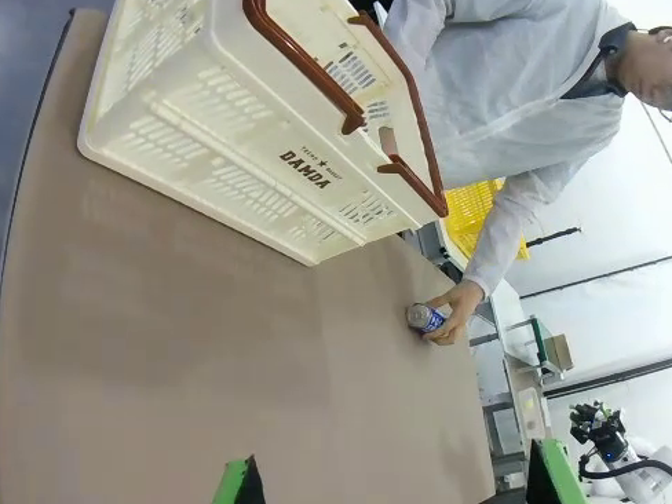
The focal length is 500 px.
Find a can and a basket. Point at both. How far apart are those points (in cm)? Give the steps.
Can: pixel (423, 318), depth ≈ 96.3 cm
Basket: pixel (260, 105), depth ≈ 36.4 cm
Difference in the image plane ≈ 25.0 cm
Depth difference = 96.3 - 36.4 = 59.9 cm
Total distance = √(difference in the image plane² + depth difference²) = √(25.0² + 59.9²) = 64.9 cm
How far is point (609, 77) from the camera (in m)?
0.841
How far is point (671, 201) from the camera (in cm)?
324.1
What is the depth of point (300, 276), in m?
0.657
